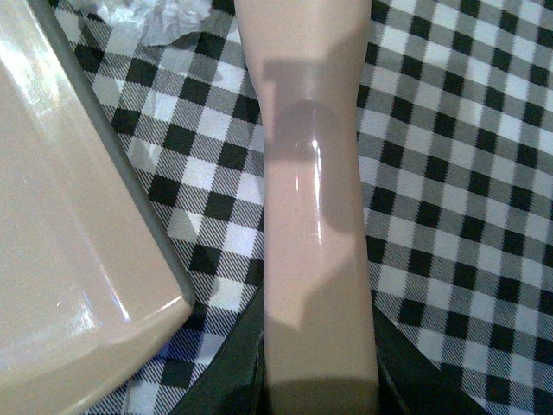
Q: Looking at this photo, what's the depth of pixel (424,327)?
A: I'd say 5.3 inches.
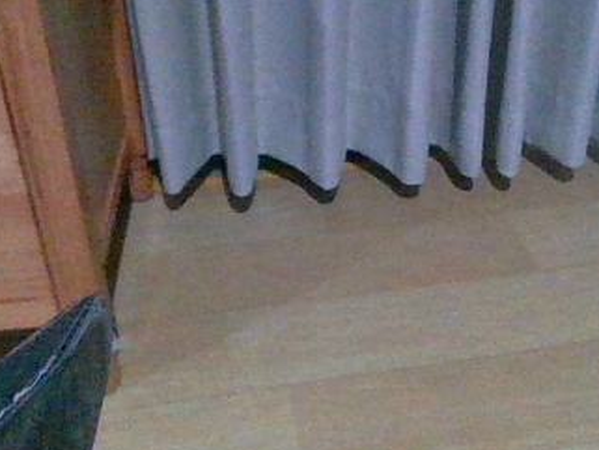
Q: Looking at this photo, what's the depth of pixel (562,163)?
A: I'd say 41.7 inches.
